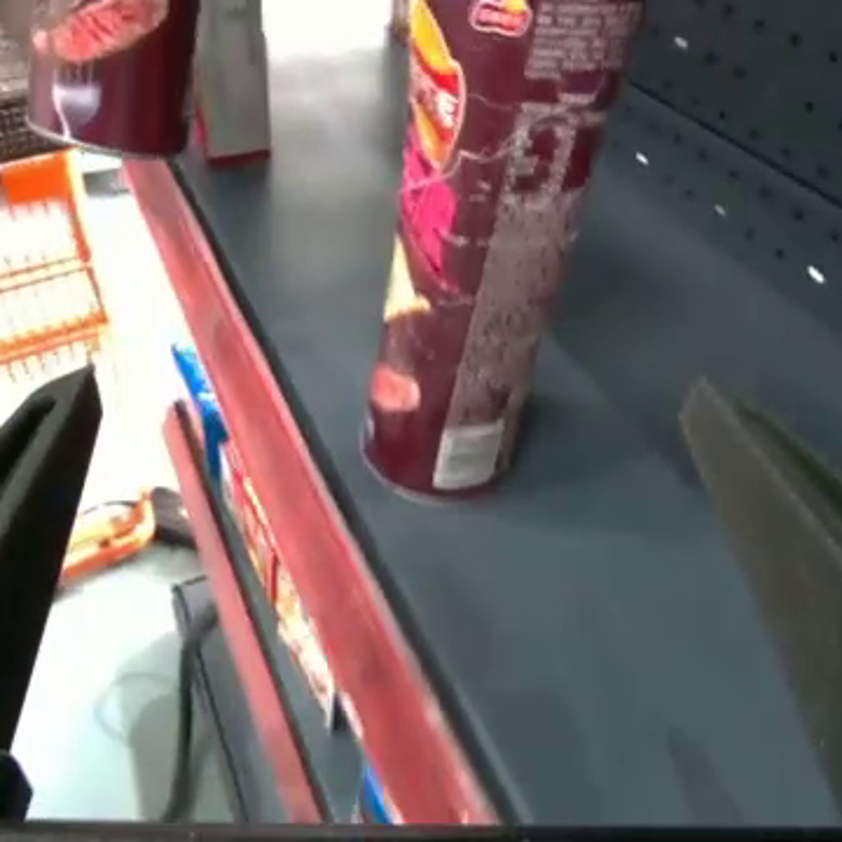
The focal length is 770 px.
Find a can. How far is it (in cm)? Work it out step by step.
Position in the image: (108, 45)
Edges: (32, 73), (191, 79)
Apparent size = sqrt((191 - 32)^2 + (79 - 73)^2) = 159 px
Actual size: about 6.0 cm
Distance = focal length * actual size / apparent size = 770 * 6.0 / 159 = 29.1 cm
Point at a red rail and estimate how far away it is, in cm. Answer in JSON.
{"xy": [410, 747], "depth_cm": 26.3}
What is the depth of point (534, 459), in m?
0.344
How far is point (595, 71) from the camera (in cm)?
21.5
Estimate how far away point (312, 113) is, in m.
0.591
